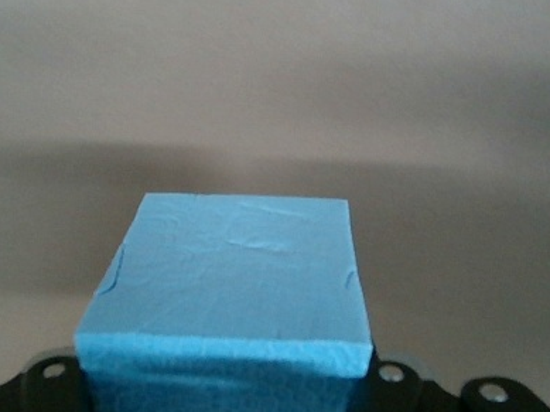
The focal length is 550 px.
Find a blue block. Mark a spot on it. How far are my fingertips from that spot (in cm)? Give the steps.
Where the fingertips would meet: at (238, 343), depth ≈ 16.4 cm
Blue block: at (222, 341), depth ≈ 11.0 cm
Forward = object depth − fingertip depth = 11.0 − 16.4 = -5.4 cm
Right of the fingertips ≈ 0.0 cm
Down from the fingertips ≈ -2.1 cm
Total distance = √(forward² + right² + down²) = √((-5.4)² + 0.0² + (-2.1)²) = 5.8 cm
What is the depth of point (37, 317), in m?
0.257
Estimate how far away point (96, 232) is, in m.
0.250
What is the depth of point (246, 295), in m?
0.123
